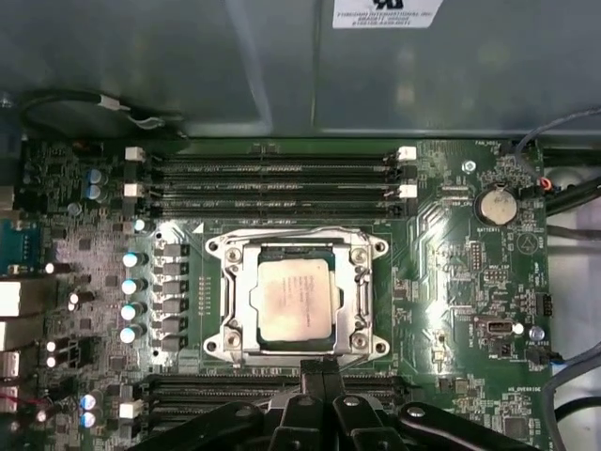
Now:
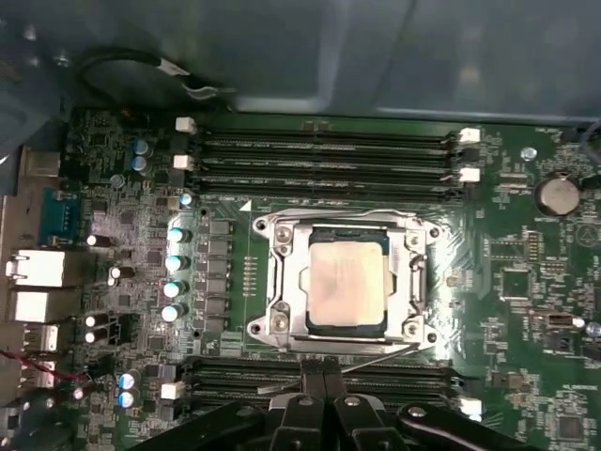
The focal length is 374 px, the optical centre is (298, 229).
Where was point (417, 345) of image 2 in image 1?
[367, 356]
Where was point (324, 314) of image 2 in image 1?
[275, 330]
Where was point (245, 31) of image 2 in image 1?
[172, 71]
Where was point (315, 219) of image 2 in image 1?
[263, 239]
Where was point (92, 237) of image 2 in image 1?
[50, 265]
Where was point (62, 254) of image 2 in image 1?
[18, 284]
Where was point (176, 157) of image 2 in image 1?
[125, 186]
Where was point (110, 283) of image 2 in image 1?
[70, 308]
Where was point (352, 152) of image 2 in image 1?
[298, 172]
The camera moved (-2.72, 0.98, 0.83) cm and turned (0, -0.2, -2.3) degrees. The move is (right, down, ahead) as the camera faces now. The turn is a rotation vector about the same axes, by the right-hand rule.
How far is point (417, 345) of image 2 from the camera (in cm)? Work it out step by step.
In image 1: (367, 356)
Lens distortion: small
Corrected for the turn = (367, 356) rotated by (0, 0.2, 2.3) degrees = (363, 359)
Parallax in x = 363 - 417 = -54 px
Pixels from centre = 363 - 298 = 65 px
Depth = (focal length * move right - pixels from centre * move ahead) / parallax = (374 * (-2.72) - 65 * 0.83) / (-54) = (-1017.28 - 53.95) / (-54) = -1071.23 / (-54) = 19.8 cm
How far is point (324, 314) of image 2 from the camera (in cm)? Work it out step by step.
In image 1: (275, 330)
Lens distortion: small
Corrected for the turn = (275, 330) rotated by (0, 0.2, 2.3) degrees = (272, 329)
Parallax in x = 272 - 324 = -52 px
Pixels from centre = 272 - 298 = -26 px
Depth = (focal length * move right - pixels from centre * move ahead) / parallax = (374 * (-2.72) - (-26) * 0.83) / (-52) = (-1017.28 - (-21.58)) / (-52) = -995.7 / (-52) = 19.1 cm
